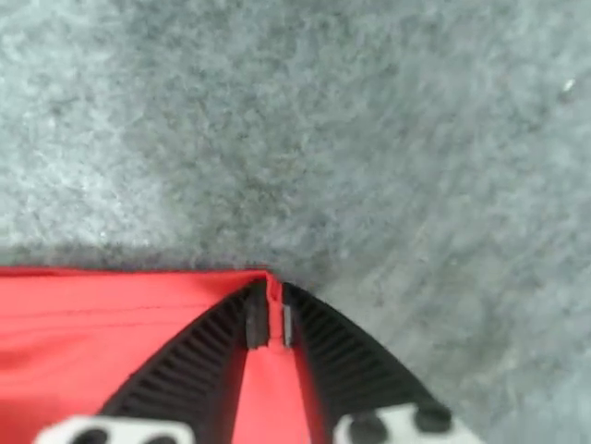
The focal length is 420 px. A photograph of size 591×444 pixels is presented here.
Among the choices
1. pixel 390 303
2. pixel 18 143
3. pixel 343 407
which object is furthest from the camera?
pixel 390 303

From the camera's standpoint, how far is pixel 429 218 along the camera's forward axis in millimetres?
114

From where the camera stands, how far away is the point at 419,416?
2.95 inches

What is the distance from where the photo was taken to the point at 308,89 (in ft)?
0.323

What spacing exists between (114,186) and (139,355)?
0.049 meters

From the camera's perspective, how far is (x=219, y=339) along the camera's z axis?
103 millimetres

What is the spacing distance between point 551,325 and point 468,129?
71mm

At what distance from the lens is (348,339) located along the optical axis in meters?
0.102

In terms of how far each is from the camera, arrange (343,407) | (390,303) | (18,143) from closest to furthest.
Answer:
(343,407)
(18,143)
(390,303)

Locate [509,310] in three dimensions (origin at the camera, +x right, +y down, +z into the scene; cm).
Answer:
(6.6, 2.7, 12.7)

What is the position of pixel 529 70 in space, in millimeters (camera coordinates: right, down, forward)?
(55, -36, 98)

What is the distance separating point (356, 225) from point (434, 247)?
0.023m

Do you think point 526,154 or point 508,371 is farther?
point 508,371

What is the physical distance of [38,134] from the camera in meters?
0.102

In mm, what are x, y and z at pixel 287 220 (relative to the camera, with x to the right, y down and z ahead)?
(-2, -1, 113)

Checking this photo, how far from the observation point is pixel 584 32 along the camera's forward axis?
0.310 ft

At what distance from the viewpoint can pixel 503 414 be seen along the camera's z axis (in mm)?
147

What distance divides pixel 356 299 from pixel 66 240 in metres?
0.083

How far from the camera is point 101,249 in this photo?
0.378 ft

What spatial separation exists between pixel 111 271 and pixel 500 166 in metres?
0.108

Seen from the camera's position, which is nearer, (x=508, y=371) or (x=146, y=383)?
(x=146, y=383)

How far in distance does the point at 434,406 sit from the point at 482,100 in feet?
0.230
